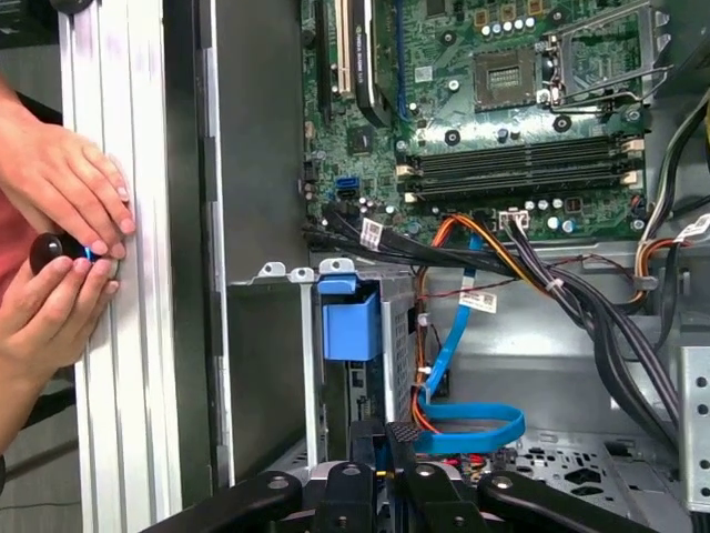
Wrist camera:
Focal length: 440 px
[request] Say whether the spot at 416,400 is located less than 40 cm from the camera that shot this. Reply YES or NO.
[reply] YES
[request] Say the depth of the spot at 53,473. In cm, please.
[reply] Approximately 135.5 cm
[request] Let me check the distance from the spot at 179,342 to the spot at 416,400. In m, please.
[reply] Approximately 0.141 m
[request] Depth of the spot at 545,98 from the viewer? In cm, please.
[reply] Approximately 30.7 cm
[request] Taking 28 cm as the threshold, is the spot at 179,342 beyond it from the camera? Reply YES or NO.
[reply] NO
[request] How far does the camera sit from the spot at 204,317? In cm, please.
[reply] Approximately 21.4 cm
